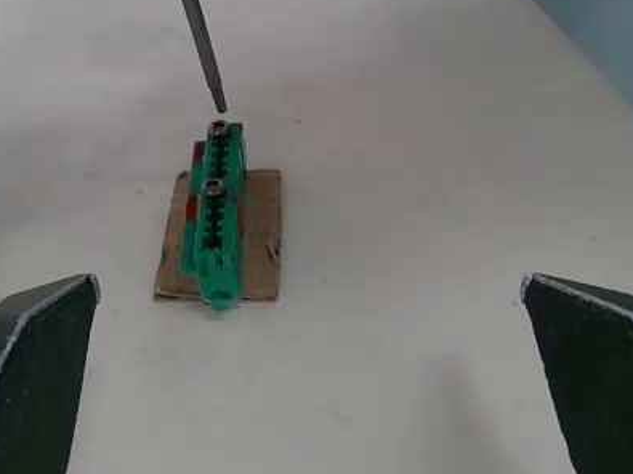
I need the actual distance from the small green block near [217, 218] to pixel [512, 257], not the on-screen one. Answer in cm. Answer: around 6.6cm
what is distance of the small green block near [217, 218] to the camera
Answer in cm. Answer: around 14.0cm
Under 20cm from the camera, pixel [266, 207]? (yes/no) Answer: yes
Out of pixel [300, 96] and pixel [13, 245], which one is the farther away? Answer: pixel [300, 96]
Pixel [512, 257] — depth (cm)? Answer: around 14.5cm
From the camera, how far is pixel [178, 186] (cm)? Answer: around 16.1cm
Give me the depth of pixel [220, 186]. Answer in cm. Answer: around 13.8cm
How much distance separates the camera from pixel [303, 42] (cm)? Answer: around 20.8cm
